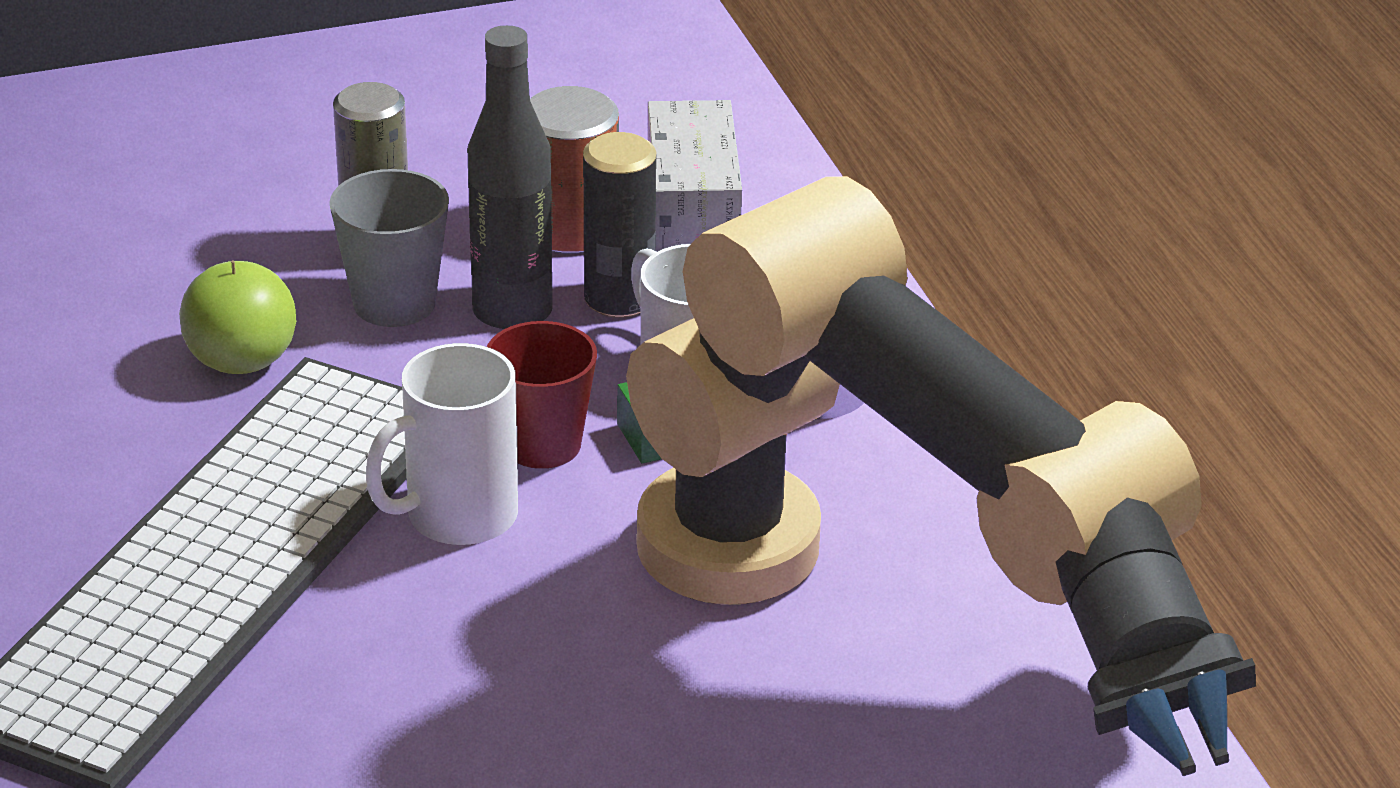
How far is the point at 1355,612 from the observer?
3.017m

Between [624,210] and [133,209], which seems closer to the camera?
[624,210]

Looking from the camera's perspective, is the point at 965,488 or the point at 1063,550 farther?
the point at 965,488

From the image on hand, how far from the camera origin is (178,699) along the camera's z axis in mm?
1895

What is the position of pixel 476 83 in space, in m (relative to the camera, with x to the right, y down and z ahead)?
(-0.186, -0.258, 2.529)

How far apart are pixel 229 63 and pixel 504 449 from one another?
67.3 centimetres

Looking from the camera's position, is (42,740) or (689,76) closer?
(42,740)

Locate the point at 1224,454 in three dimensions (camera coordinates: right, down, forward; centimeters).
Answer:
(55.6, 6.4, 322.0)

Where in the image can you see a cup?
(548,388)

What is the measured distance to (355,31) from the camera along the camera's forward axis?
259.5cm

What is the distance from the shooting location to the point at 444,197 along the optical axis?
2.222 metres

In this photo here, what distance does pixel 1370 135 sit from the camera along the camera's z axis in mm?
3745

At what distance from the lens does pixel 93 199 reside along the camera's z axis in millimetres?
2377

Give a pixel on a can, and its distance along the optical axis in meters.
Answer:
[616,218], 2.203 meters

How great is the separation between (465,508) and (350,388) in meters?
0.178

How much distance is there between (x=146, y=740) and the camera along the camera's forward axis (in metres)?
1.865

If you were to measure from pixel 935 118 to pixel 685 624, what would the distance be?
1.869 metres

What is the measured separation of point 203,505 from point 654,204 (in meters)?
0.407

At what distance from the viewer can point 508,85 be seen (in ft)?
7.018
